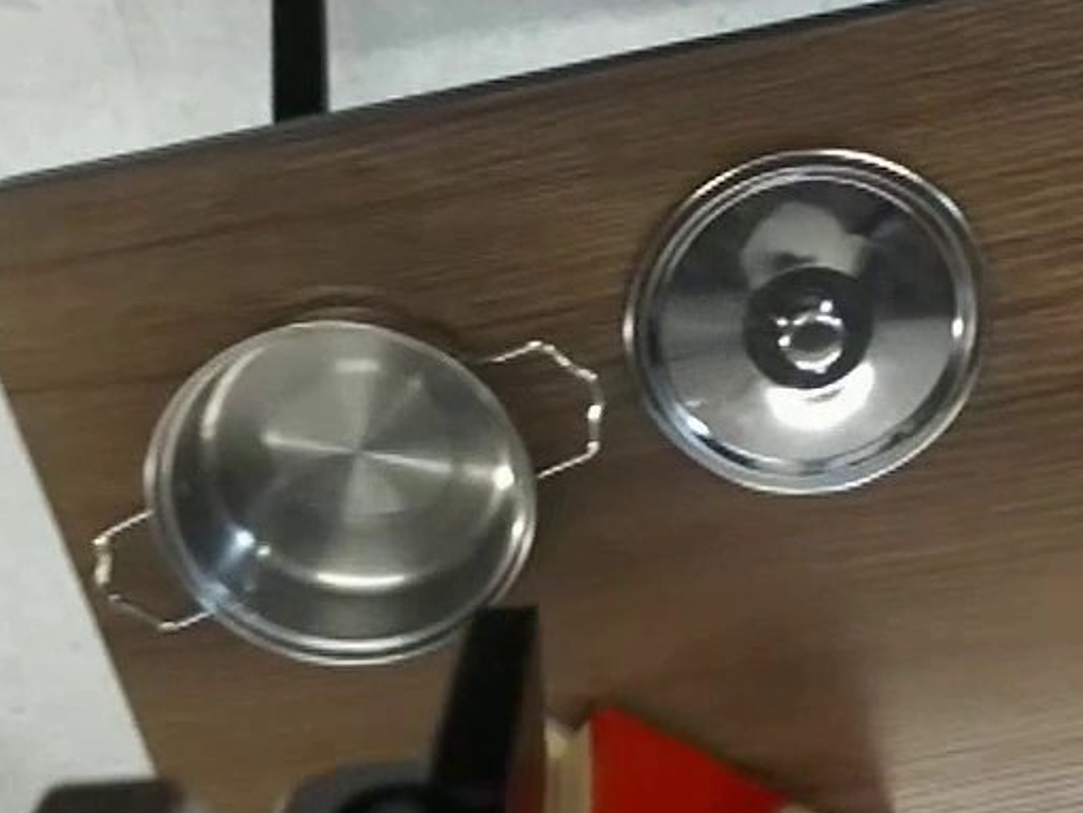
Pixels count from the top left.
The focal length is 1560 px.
Operator: If you cut the picture in two and binned the half without the lid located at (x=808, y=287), which half, left or right, did you bin?
Robot: Left.
Operator: If someone looks at this photo as it is, which side, left or right, should they search for the lid?
Robot: Right.
